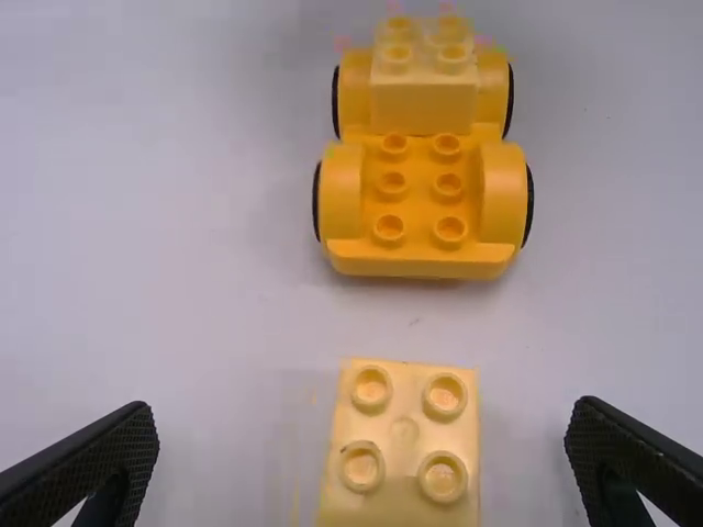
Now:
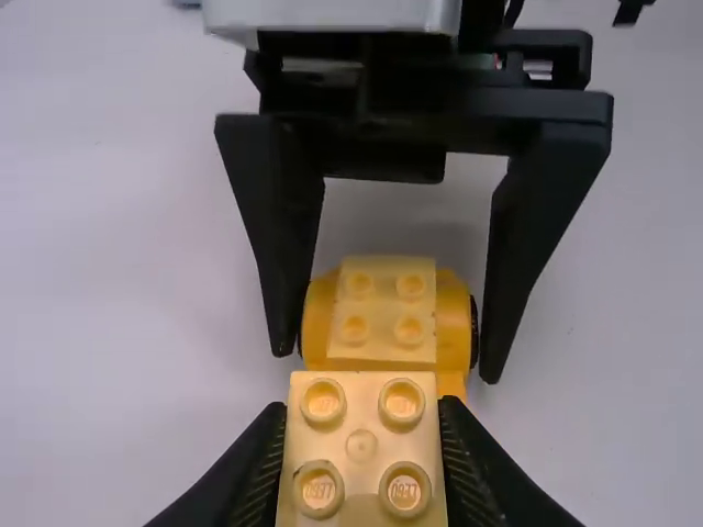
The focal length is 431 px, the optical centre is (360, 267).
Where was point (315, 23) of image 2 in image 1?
out of view
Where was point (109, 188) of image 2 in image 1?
[118, 18]
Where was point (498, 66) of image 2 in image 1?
out of view
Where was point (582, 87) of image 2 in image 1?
moved
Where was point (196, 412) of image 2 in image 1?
[229, 190]
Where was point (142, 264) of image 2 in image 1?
[161, 78]
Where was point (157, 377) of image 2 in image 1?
[187, 165]
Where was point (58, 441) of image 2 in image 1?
[94, 217]
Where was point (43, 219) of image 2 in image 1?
[51, 44]
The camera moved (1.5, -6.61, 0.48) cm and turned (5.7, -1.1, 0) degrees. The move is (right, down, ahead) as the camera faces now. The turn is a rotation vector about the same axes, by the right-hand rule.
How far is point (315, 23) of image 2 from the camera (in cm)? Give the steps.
Same point in image 1: out of view, so can't triangulate
Estimated depth ≈ 8.4 cm
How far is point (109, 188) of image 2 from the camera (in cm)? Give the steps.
Same point in image 1: (118, 18)
Lens distortion: small
Corrected for the turn = (118, 18) rotated by (-5.7, 1.1, 0) degrees = (140, 74)
Shift in y = 74 − 188 = -114 px
Pixels from centre = 74 − 267 = -193 px
Depth = (focal length × move down − pixels from centre × move ahead) / shift = (431 × (-6.61) − (-193) × 0.48) / (-114) = (-2848.91 − (-92.64)) / (-114) = -2756.27 / (-114) = 24.2 cm
